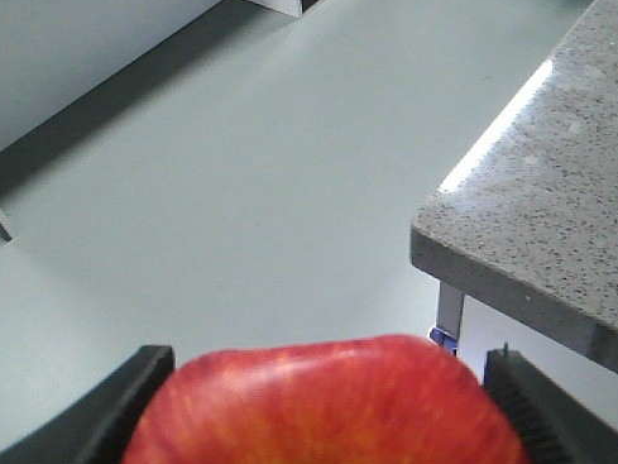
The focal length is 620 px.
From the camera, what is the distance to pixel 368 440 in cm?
8.5

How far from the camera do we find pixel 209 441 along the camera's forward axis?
0.086 m

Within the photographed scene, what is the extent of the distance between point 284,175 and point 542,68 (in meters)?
1.177

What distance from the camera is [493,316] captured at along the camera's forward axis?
1.322 feet

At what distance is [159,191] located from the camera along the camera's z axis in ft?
5.373

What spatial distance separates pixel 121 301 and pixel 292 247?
0.402m

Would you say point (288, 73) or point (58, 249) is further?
point (288, 73)

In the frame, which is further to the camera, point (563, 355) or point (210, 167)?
point (210, 167)

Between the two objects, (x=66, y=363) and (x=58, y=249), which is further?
(x=58, y=249)

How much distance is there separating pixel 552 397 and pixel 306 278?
1321mm

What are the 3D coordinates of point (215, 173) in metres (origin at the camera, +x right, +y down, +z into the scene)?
(-0.246, -0.154, 1.657)

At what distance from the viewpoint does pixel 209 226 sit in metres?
1.540

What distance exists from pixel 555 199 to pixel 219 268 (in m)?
1.131

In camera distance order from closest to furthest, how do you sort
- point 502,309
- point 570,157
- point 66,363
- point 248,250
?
point 502,309
point 570,157
point 66,363
point 248,250

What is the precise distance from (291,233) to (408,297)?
0.333 metres

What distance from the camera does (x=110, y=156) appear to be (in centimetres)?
174.5

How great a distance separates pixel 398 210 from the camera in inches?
59.43

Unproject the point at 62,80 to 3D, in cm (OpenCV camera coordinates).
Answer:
(-71.8, -44.4, 186.8)

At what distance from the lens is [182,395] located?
92 mm

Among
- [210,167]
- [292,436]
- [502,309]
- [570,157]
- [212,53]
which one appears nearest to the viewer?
[292,436]

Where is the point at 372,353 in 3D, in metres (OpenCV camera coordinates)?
(0.010, 0.018, 0.094)

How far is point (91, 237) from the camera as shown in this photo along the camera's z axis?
155.9 centimetres

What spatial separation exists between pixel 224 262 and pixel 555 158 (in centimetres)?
111.9
